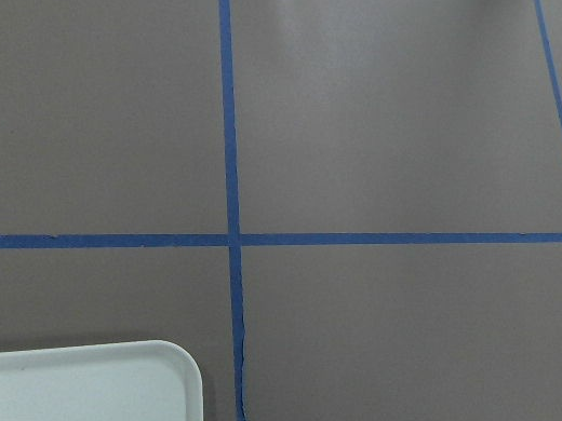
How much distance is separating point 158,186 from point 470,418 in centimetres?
33.8

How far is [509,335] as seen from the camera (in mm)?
478

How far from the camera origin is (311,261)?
1.409 feet

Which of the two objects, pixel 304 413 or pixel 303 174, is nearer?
pixel 304 413

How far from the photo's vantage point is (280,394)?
0.394 m

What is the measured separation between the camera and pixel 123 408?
0.356 metres

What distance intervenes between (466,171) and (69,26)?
0.389m

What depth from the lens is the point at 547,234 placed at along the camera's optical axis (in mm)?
524

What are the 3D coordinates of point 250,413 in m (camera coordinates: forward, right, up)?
(0.383, -0.023, -0.155)

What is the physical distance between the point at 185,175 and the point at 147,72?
3.67 inches

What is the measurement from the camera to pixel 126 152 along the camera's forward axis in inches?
15.76

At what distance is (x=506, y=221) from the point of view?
0.510 meters

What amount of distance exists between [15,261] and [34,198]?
47 mm

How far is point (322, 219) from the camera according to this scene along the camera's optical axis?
442 mm

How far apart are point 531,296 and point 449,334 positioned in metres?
0.109

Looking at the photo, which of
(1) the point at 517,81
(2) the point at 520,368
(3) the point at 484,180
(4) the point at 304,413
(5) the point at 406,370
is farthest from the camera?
(1) the point at 517,81

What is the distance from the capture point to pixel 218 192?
41.7 cm

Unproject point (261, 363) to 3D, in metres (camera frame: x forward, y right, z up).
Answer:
(0.395, -0.016, -0.120)

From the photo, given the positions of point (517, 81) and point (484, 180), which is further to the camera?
point (517, 81)

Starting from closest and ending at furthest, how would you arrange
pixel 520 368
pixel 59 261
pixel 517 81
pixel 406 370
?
pixel 59 261, pixel 406 370, pixel 520 368, pixel 517 81

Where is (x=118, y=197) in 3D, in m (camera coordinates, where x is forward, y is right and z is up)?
(0.390, -0.125, 0.010)

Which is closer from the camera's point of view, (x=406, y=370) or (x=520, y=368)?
(x=406, y=370)

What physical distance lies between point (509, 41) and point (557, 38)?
8.1cm
